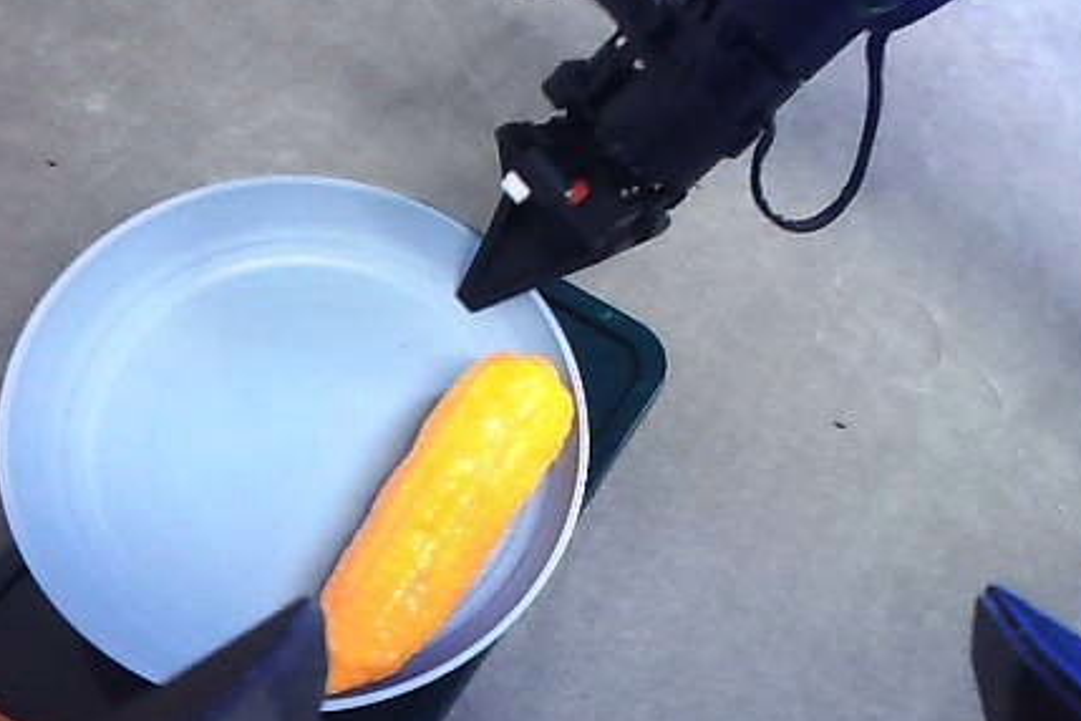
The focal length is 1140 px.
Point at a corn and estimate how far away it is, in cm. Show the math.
Location: (447, 513)
Opposite edges: (381, 488), (488, 559)
Apparent size = √((488 − 381)² + (559 − 488)²) = 128 px
Real size ≈ 4.8 cm
Distance = focal length × real size / apparent size = 1140 × 4.8 / 128 = 42.8 cm
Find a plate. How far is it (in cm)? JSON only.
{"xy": [210, 399], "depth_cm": 46.4}
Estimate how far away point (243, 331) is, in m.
0.475
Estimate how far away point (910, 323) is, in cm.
56.6
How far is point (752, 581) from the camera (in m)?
0.471
